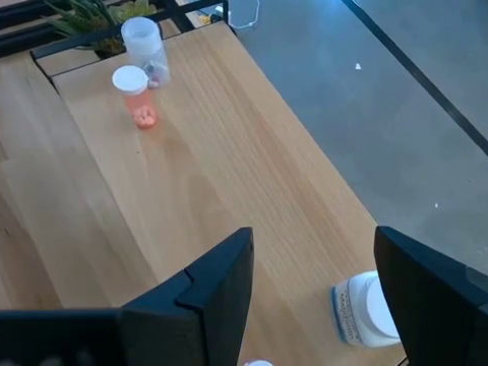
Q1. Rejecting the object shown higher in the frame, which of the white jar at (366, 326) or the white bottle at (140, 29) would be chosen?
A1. the white jar

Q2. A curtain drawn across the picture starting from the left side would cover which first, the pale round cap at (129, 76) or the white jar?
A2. the pale round cap

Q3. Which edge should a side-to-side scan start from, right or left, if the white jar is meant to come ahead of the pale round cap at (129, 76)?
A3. right

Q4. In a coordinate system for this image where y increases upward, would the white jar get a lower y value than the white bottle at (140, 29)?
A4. yes

